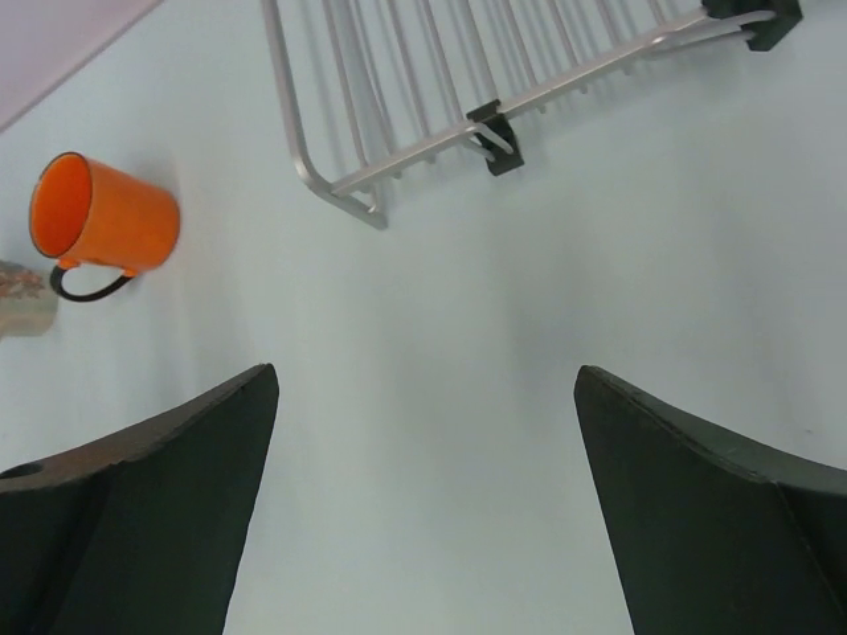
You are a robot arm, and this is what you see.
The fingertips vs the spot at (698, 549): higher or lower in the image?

Higher.

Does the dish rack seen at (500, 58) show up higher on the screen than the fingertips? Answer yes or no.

Yes.

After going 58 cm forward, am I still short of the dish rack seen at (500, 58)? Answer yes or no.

No.

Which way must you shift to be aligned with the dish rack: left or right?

Right.

